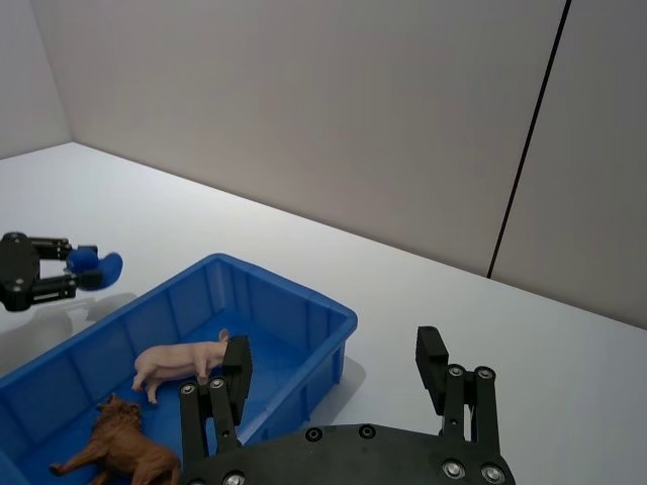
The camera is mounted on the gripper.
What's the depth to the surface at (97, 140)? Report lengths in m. 0.891
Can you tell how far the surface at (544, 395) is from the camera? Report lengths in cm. 36.3
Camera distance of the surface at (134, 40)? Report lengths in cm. 68.3
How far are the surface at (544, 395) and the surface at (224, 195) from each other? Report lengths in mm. 548
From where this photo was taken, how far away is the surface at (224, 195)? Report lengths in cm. 69.6
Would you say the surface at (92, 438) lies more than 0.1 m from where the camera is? Yes.
